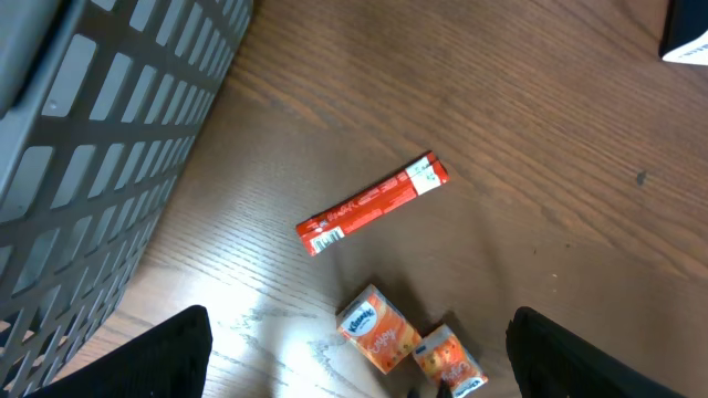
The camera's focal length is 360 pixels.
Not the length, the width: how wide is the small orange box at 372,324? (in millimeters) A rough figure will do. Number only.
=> 55
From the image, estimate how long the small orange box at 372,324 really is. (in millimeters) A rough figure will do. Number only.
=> 79
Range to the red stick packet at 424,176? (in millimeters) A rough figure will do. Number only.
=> 358
